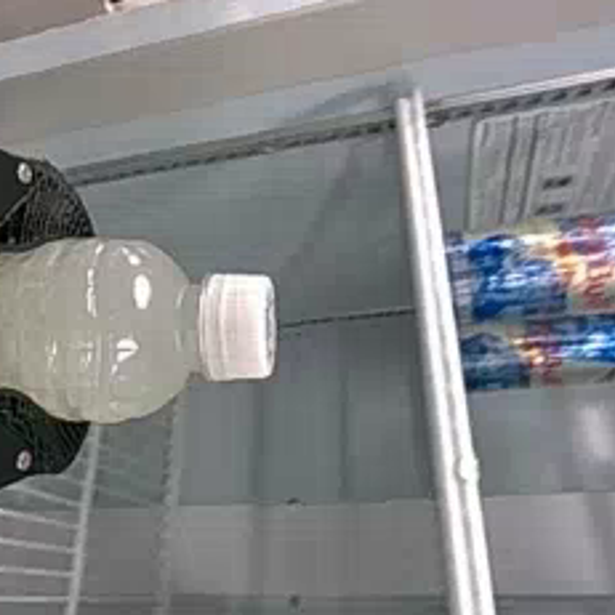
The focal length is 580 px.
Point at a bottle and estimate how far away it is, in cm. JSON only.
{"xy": [75, 323], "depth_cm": 14.6}
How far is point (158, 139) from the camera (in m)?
0.392
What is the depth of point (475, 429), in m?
0.585
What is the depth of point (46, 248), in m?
0.151
